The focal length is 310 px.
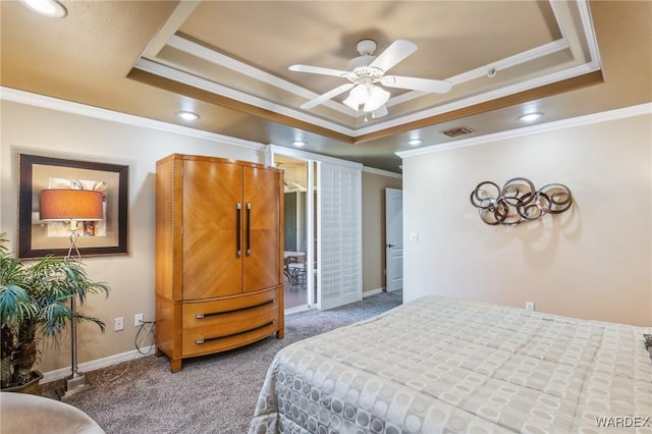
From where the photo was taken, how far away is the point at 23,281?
2156mm

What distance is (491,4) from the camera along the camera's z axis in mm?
1912

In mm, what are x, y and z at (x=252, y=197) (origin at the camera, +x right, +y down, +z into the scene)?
(-758, -204, 3229)

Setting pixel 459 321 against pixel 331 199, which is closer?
pixel 459 321

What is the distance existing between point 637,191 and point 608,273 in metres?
0.81

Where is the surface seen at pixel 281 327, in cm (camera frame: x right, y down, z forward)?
(-50, 125, 355)

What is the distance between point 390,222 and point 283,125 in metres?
3.44

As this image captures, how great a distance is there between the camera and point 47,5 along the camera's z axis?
151 centimetres

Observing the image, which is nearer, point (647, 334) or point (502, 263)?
point (647, 334)

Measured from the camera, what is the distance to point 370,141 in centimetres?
396

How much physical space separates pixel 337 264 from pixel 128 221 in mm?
2929

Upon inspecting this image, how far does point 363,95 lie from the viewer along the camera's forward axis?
2.21 metres

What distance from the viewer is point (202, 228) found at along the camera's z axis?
289cm

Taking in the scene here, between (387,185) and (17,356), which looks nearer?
(17,356)

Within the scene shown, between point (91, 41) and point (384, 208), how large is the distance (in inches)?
197

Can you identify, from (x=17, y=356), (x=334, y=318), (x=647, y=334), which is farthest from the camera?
(x=334, y=318)

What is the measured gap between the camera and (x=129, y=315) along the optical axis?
3029 mm

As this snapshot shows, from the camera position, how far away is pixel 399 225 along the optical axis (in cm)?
628

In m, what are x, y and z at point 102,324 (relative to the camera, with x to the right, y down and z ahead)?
(-1.87, 0.90, 2.63)

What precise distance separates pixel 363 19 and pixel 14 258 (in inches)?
123

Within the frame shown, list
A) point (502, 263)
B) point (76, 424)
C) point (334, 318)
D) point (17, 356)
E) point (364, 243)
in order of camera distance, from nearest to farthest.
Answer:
1. point (76, 424)
2. point (17, 356)
3. point (502, 263)
4. point (334, 318)
5. point (364, 243)

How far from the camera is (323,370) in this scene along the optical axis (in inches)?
57.1

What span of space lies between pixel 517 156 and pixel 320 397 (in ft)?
11.3
